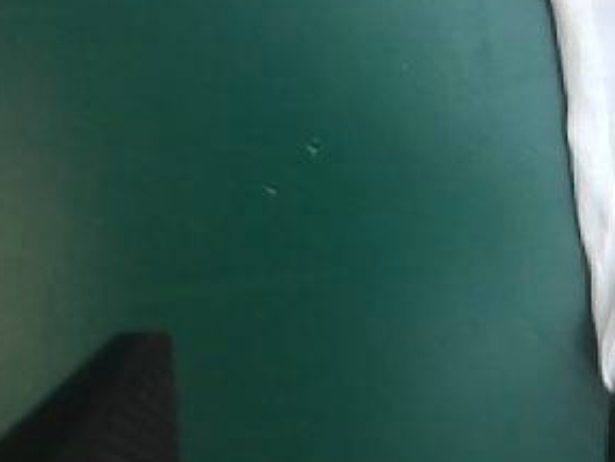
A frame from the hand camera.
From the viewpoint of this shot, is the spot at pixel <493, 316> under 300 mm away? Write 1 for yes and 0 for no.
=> 1
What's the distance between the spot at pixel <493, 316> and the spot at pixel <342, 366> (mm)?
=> ~38 mm
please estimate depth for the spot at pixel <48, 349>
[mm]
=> ~260 mm
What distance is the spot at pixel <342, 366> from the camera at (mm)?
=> ~257 mm
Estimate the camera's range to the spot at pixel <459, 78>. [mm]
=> ~244 mm
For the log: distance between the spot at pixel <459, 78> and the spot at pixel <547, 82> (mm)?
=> ~21 mm
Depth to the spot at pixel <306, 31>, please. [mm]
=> ~244 mm
